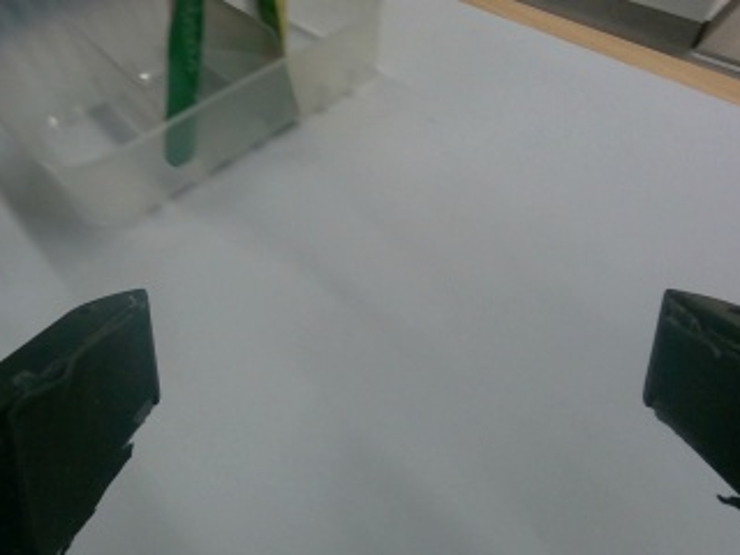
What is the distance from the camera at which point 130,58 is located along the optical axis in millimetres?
349

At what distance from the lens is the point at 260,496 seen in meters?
0.193

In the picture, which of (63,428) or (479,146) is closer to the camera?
(63,428)

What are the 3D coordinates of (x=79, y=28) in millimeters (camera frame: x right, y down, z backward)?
(-189, -162, -319)

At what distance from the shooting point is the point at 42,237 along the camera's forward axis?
279 mm

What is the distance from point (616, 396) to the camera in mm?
209

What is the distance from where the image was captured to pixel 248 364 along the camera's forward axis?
0.227 m

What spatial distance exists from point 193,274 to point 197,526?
0.122m

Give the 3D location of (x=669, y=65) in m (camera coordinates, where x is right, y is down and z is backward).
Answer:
(0.219, -0.155, -0.372)

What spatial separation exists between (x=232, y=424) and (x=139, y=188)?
0.459 feet

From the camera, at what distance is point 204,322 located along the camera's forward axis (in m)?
0.241

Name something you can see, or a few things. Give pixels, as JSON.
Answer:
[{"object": "tub", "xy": [153, 105]}]

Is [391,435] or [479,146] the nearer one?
[391,435]

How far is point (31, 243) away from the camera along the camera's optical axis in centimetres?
27.7

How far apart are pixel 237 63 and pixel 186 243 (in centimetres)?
15.8

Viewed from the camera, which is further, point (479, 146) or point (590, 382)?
point (479, 146)

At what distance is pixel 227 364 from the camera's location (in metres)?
0.228

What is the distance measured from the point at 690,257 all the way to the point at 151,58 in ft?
1.196
